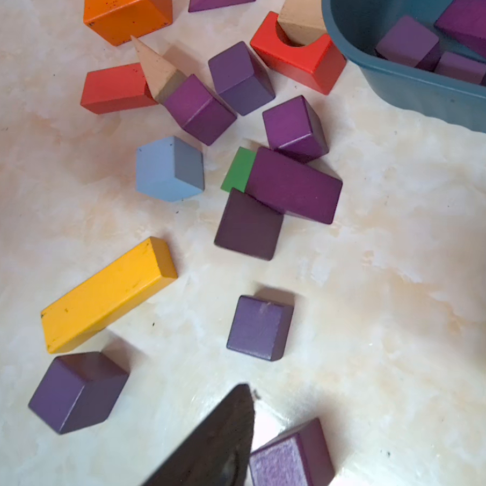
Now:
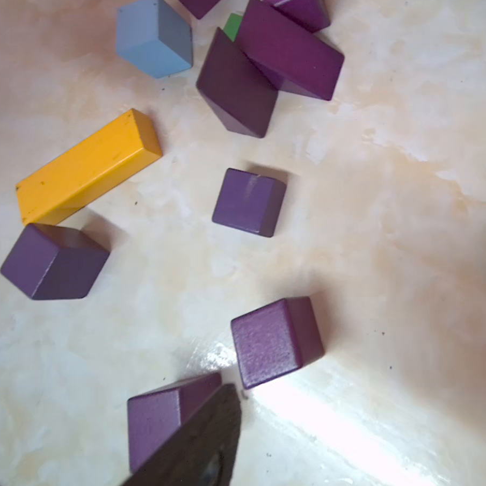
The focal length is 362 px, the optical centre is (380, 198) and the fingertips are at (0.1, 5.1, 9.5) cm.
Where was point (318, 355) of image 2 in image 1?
[329, 478]
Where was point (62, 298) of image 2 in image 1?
[85, 426]
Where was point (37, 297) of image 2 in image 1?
[64, 431]
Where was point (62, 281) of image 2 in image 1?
[86, 411]
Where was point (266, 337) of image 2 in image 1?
[282, 472]
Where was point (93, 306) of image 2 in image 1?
[113, 428]
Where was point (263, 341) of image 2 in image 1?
[279, 476]
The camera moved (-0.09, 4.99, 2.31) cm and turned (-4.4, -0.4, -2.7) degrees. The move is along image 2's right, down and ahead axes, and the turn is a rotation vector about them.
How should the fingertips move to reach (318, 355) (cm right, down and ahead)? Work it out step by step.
Same point in image 1: (329, 478)
Lens distortion: small, but non-square pixels can throw off triangulation
Depth by eye ≈ 17.6 cm
Right of the camera ≈ -3.0 cm
Down from the camera ≈ 7.1 cm
Offset = (right, down, depth) − fingertips = (-3.0, 7.1, 17.6) − (0.1, 5.1, 9.5) = (-3.1, 2.0, 8.1) cm
If I closed now, would that point be between the fingertips? no
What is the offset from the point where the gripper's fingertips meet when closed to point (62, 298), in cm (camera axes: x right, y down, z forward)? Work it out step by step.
Same point in image 1: (85, 426)
Lens distortion: small, but non-square pixels can throw off triangulation
Depth by eye ≈ 20.4 cm
Right of the camera ≈ -18.1 cm
Down from the camera ≈ 5.3 cm
Offset = (right, down, depth) − fingertips = (-18.1, 5.3, 20.4) − (0.1, 5.1, 9.5) = (-18.2, 0.2, 10.9) cm
If I closed now, would that point be between the fingertips? no
